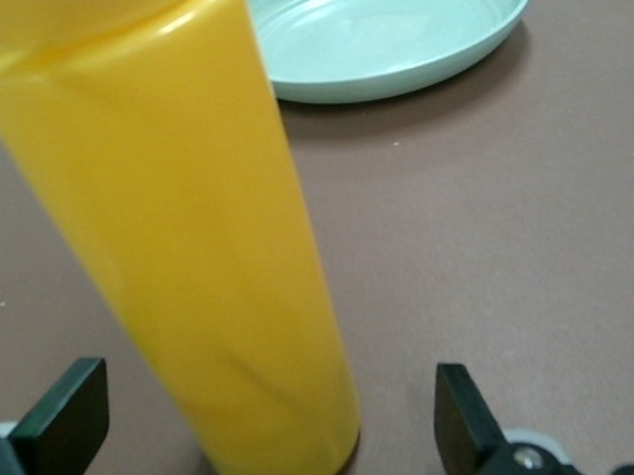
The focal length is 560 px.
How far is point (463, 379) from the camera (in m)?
0.13
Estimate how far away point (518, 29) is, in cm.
33.3
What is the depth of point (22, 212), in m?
0.29
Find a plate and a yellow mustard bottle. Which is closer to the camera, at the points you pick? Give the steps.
Plate: pixel (378, 22), depth ~ 36.6 cm
Yellow mustard bottle: pixel (137, 119), depth ~ 8.5 cm
Compare the depths: 8.5 < 36.6
Answer: yellow mustard bottle
